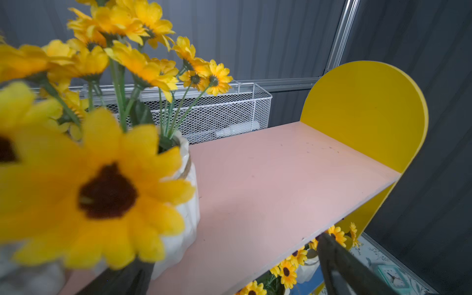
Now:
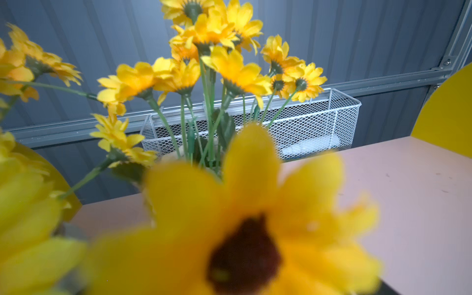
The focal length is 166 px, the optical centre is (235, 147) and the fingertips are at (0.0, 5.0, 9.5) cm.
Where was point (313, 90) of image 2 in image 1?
[224, 86]
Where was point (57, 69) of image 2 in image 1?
out of view
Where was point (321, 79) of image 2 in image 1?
[228, 78]
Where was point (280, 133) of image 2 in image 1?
[213, 117]
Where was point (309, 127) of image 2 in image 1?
[235, 113]
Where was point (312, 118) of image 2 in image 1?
[237, 105]
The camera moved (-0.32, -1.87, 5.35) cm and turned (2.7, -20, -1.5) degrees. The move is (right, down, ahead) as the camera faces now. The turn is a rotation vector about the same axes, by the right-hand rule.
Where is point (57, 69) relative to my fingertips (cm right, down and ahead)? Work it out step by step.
Match in image 1: out of view, so can't triangulate
Estimated depth ≈ 11.0 cm
Right of the camera ≈ -11.9 cm
Down from the camera ≈ -4.9 cm
From the fingertips = (right, down, depth) - fingertips = (-11.9, -4.9, 11.0) - (0.0, 5.0, 9.5) = (-11.9, -9.9, 1.5) cm
Between the fingers? no
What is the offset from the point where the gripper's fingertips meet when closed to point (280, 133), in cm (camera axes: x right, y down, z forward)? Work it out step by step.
Match in image 1: (213, 117)
Lens distortion: small
Without the rotation = (213, 117) rotated by (-2.7, 20, 1.5) degrees = (272, 125)
Shift in x = 272 - 280 = -8 px, too small to triangulate
Estimated depth ≈ 31.5 cm
Right of the camera ≈ 8.4 cm
Down from the camera ≈ -2.5 cm
From the fingertips = (right, down, depth) - fingertips = (8.4, -2.5, 31.5) - (0.0, 5.0, 9.5) = (8.4, -7.5, 22.0) cm
Between the fingers? no
